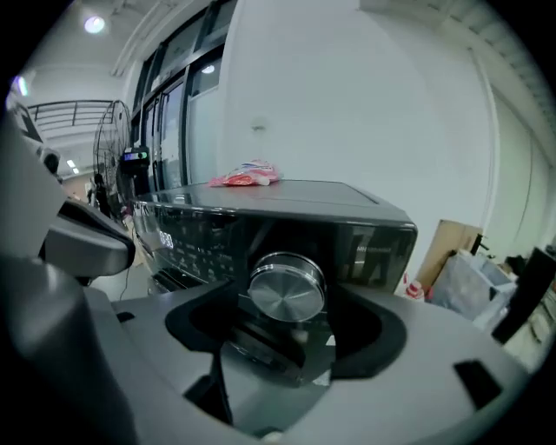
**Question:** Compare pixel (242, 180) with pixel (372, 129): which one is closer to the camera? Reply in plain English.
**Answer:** Of pixel (242, 180) and pixel (372, 129), the shallower in depth is pixel (242, 180).

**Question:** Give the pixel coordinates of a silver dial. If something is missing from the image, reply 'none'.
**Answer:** (286, 286)

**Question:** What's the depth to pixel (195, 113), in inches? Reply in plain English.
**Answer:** The photo places pixel (195, 113) at a depth of 49.1 inches.

